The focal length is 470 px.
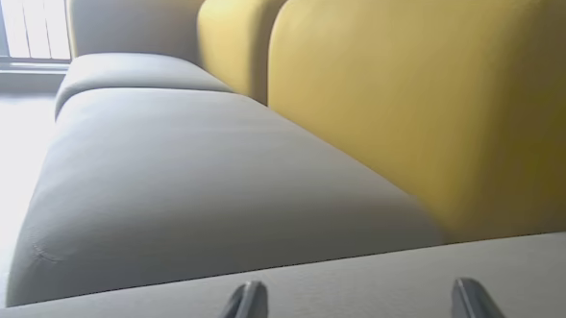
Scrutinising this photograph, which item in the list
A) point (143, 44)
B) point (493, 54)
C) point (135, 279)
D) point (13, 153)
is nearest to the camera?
point (135, 279)

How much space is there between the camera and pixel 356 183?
0.72 m

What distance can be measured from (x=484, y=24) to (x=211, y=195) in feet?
1.49

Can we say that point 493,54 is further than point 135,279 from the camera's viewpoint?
Yes

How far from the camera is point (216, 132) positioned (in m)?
0.93

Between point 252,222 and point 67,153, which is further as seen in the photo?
point 67,153

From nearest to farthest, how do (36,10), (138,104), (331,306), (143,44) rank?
1. (331,306)
2. (138,104)
3. (143,44)
4. (36,10)

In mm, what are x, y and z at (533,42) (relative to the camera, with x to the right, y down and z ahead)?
(335, -158, 606)

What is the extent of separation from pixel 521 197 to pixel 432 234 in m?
0.14

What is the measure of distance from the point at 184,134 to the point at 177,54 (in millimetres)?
1679

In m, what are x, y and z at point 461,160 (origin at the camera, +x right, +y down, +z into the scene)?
(0.270, 0.001, 0.684)

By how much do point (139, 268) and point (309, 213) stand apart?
0.22m

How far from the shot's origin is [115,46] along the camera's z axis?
2458 millimetres

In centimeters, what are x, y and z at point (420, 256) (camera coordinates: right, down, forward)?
(13.7, 9.6, 44.8)

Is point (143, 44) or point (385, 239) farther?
point (143, 44)

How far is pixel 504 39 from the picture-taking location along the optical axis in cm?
62.8

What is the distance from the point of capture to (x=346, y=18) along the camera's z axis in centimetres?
105.6

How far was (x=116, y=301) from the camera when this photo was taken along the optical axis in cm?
37.5

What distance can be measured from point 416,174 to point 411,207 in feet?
0.37

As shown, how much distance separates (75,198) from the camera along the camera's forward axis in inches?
25.07

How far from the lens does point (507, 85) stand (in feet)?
2.04

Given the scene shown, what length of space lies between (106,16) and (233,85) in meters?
0.90

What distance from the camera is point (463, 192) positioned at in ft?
2.24
